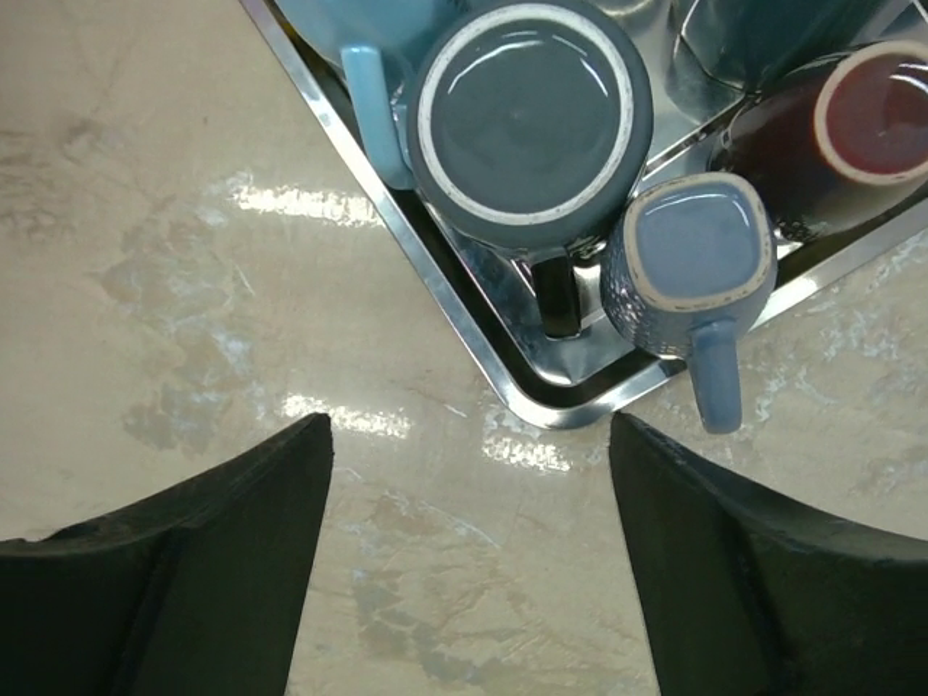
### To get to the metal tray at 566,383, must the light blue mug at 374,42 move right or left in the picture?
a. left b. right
b

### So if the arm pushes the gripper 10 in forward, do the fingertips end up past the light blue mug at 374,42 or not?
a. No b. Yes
b

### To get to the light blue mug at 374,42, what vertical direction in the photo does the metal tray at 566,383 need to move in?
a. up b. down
a

